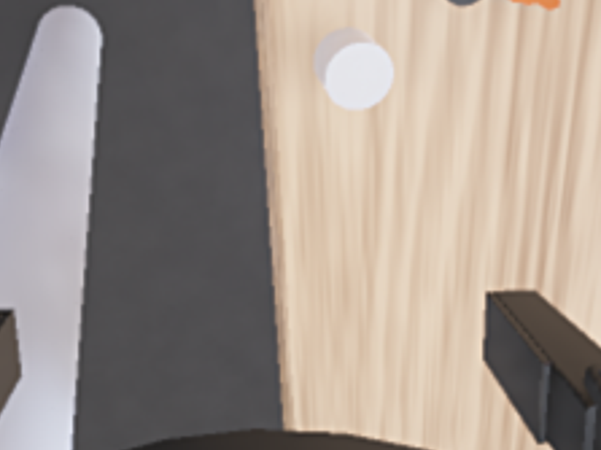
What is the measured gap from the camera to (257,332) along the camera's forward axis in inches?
57.44

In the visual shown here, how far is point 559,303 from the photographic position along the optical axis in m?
0.413

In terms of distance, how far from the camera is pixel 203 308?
4.629 ft

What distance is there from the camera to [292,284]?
14.80 inches
